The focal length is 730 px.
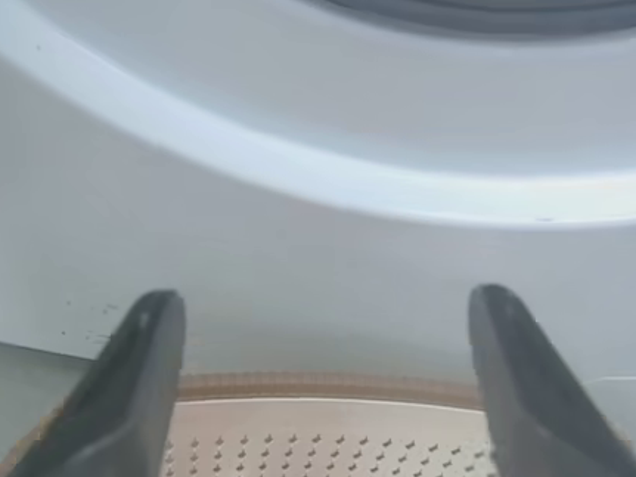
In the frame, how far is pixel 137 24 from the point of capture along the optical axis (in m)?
0.281

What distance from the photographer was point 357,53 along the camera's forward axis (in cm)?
27.7

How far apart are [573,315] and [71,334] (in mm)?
291

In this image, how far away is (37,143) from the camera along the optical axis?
0.313 m

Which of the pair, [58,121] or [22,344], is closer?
[58,121]

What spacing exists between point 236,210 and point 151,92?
62 mm

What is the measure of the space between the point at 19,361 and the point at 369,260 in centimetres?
28.0

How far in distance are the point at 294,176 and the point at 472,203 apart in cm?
7.7

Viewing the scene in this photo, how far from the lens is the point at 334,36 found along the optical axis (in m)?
0.273

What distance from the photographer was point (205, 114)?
307 mm

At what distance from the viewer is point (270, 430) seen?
37.1cm

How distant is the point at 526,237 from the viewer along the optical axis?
31.0 cm

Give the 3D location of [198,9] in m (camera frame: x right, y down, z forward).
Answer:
(-0.044, -0.084, 0.273)

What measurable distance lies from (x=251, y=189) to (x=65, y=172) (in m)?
0.084

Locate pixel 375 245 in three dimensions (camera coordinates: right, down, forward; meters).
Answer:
(0.026, 0.004, 0.331)

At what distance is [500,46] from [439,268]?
111 millimetres

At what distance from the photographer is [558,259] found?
31.8 centimetres

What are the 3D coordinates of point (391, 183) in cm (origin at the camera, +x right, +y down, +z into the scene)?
(3.1, -2.3, 31.3)

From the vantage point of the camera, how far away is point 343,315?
380 millimetres
